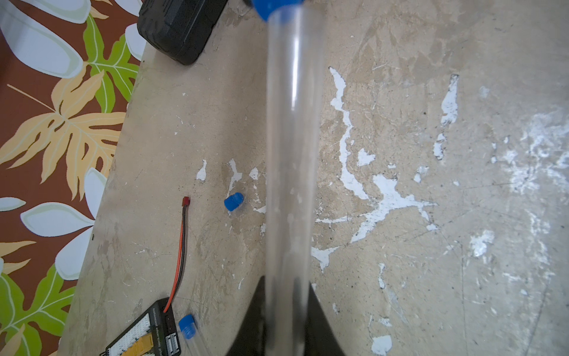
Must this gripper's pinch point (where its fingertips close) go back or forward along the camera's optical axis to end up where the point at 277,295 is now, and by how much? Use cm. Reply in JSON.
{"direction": "back", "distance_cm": 3.5}

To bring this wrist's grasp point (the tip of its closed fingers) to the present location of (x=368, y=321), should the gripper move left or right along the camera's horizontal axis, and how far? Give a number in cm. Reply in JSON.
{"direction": "right", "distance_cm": 6.8}

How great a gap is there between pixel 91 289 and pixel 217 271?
0.340m

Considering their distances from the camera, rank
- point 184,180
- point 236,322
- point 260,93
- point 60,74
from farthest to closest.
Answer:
point 60,74
point 184,180
point 260,93
point 236,322

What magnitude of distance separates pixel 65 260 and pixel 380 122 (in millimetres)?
635

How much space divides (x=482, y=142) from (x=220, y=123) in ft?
0.945

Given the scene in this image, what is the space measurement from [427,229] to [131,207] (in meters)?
0.457

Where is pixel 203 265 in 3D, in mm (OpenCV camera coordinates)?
(-104, 109, 258)

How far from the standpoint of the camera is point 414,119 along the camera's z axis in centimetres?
17.3

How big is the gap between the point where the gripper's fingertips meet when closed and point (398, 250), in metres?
0.113

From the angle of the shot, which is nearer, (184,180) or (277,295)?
(277,295)

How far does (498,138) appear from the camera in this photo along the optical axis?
0.475ft

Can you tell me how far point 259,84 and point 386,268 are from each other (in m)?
0.247

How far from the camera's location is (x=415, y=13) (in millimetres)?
191

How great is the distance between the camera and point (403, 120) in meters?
0.178

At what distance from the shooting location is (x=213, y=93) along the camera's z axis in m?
0.320

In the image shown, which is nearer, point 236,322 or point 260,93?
point 236,322

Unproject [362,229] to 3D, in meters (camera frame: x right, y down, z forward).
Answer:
(0.070, 0.045, 0.176)

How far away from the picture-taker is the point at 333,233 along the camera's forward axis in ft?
0.615

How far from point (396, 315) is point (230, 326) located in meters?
0.170

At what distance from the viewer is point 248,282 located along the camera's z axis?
0.726ft

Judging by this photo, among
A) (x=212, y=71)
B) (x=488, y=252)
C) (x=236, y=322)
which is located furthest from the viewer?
(x=212, y=71)

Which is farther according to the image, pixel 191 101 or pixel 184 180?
pixel 191 101

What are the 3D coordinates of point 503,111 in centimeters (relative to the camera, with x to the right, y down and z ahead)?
(16.1, -4.4, 14.6)

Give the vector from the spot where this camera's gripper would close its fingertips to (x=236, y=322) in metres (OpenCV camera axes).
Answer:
(-0.051, 0.099, 0.122)

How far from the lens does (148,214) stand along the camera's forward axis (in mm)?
343

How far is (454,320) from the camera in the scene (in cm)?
13.7
